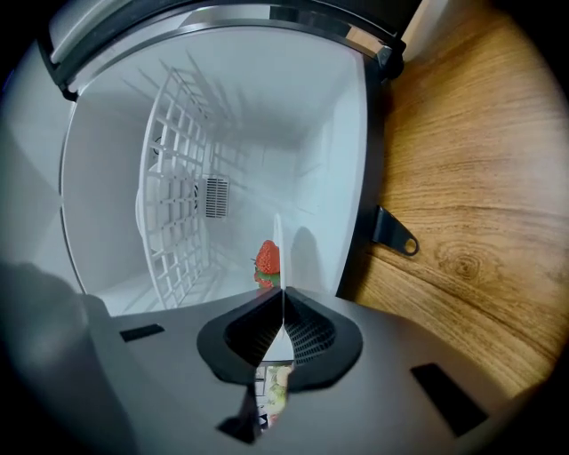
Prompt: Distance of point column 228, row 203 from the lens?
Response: 28.7 centimeters.

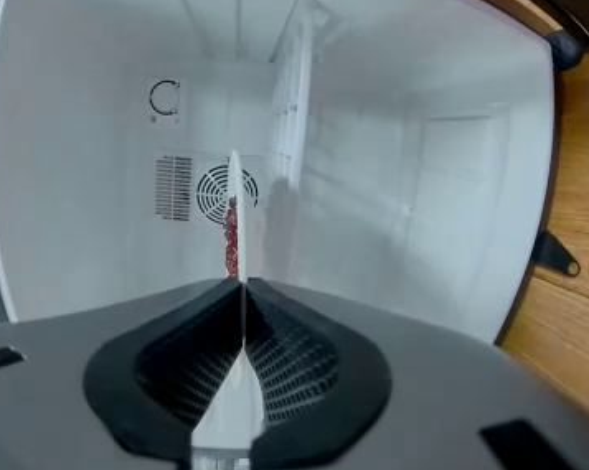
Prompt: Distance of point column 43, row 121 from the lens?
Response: 10.9 centimeters.

